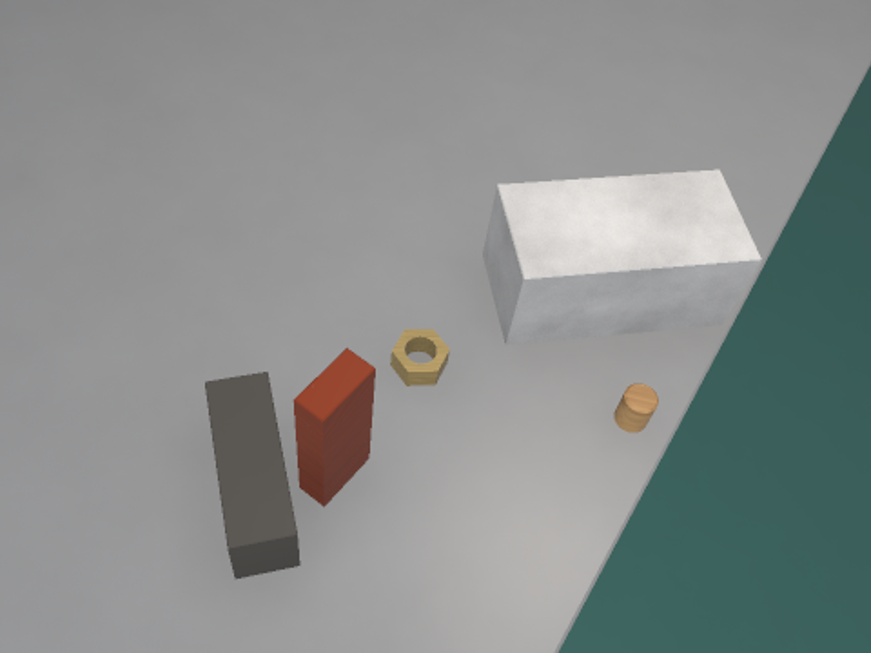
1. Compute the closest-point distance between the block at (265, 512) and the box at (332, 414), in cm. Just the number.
0.8
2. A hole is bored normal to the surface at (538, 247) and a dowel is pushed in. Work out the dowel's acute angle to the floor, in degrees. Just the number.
90
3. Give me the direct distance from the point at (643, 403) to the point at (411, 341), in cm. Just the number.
14.9
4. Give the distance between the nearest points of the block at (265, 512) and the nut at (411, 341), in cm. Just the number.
8.1
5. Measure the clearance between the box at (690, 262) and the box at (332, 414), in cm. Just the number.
12.3
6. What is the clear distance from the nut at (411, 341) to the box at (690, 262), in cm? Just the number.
4.2
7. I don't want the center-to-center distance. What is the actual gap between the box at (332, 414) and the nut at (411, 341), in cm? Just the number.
5.5
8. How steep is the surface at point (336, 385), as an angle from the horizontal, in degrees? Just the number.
0
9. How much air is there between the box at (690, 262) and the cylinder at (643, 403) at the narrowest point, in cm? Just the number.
5.3
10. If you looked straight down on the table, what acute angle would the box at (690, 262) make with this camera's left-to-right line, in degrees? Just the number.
10
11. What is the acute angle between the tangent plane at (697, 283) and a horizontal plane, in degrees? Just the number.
90
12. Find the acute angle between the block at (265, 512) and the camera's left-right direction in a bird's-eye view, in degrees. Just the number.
75
